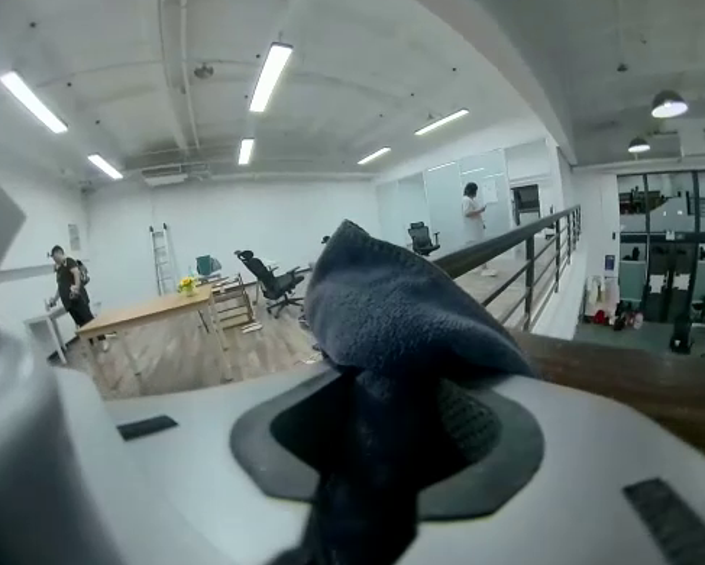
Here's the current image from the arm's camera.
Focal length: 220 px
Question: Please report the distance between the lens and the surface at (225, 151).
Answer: 15.5 ft

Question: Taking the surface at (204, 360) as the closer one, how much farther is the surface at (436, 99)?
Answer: 4.0 ft

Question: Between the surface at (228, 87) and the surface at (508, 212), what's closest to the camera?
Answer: The surface at (228, 87)

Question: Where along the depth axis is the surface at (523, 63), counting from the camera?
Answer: 2.6 ft

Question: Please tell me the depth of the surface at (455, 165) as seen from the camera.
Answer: 14.8 ft

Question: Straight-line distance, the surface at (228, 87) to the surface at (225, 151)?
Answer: 8.3 ft

